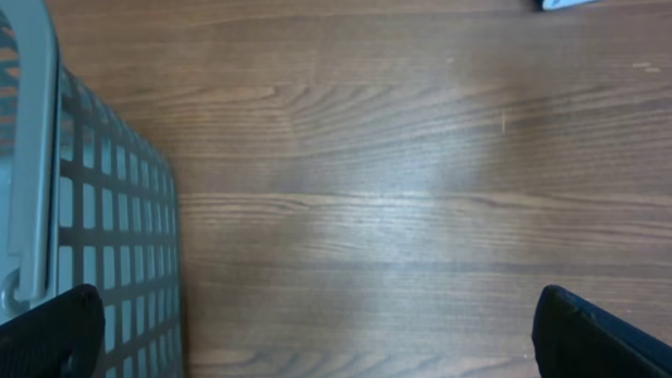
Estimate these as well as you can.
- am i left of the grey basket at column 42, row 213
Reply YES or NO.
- NO
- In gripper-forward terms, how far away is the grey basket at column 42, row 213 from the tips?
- roughly 6.8 cm
